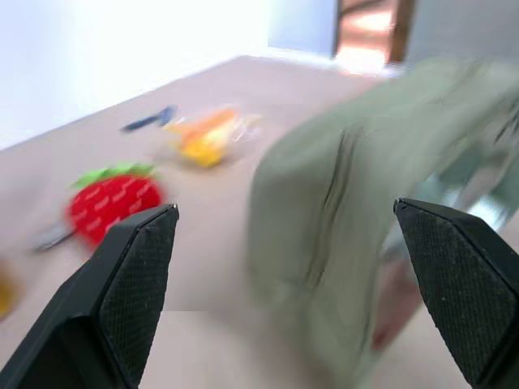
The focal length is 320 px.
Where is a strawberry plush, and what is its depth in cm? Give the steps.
Location: (110, 198)
Edge pixels: (74, 227), (150, 176)
Size in pixels = sqrt((150 - 74)**2 + (227 - 176)**2) = 92 px
True size ~ 8.5 cm
Depth = focal length * true size / size in pixels = 320 * 8.5 / 92 = 29.6 cm
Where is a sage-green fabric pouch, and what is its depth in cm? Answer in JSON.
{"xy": [327, 185], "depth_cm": 15.0}
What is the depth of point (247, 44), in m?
0.859
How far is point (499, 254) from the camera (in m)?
0.066
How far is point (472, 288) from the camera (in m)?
0.068
